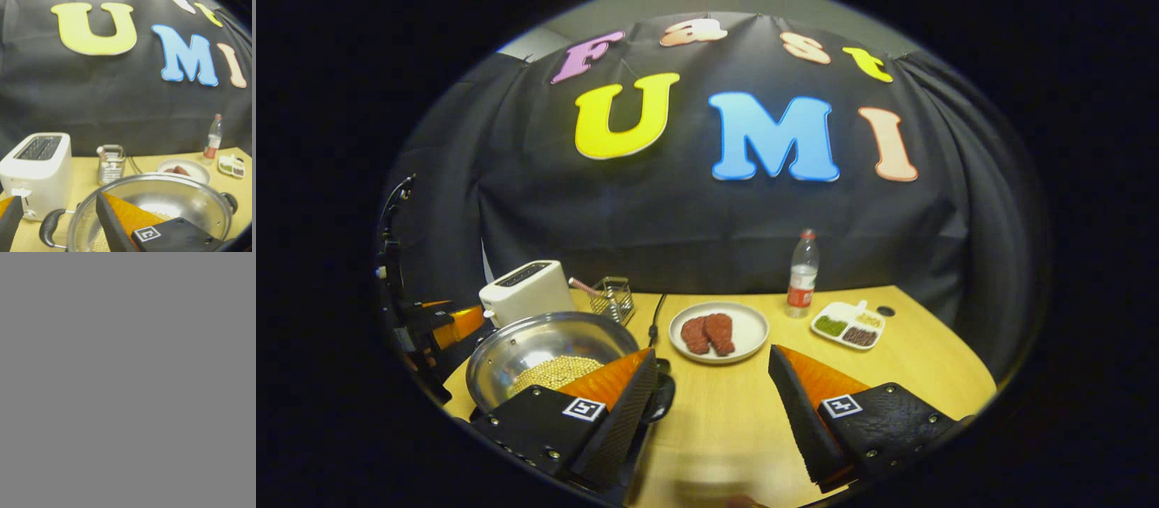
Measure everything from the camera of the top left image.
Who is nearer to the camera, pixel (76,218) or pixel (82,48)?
pixel (76,218)
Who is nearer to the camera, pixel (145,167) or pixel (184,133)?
pixel (145,167)
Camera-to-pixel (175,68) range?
Pixel (175,68) sits about 64.1 cm away.
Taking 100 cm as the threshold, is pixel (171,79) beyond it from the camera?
no
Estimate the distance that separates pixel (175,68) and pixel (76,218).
They're about 70.8 cm apart.
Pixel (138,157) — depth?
The depth is 64.1 cm.
